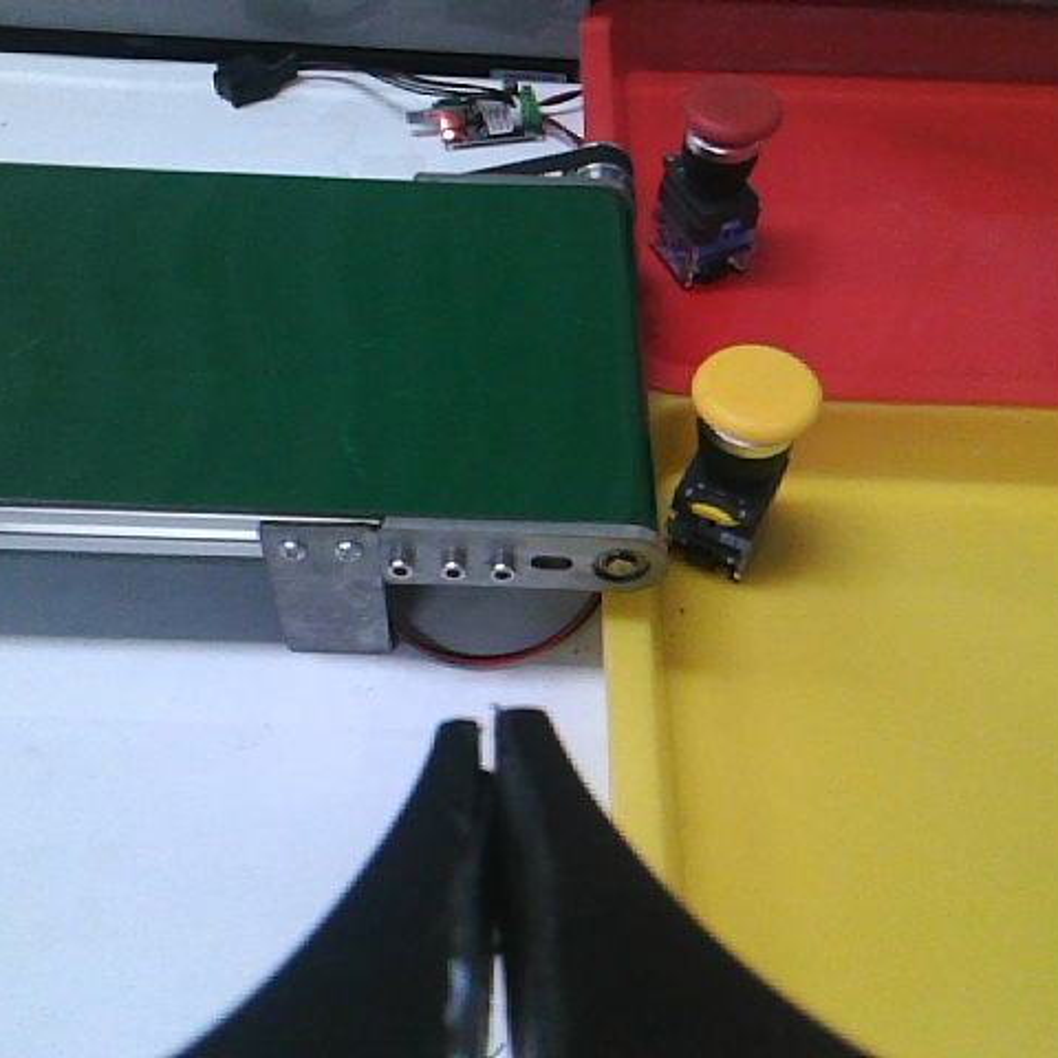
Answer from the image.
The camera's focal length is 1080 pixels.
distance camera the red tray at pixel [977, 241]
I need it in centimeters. It's roughly 47.1 centimeters from the lens.
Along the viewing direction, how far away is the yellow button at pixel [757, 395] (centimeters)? That's 31.8 centimeters.
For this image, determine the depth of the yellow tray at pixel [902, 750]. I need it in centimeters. That's 33.4 centimeters.
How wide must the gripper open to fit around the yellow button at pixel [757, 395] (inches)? Best guess: 1.5 inches.
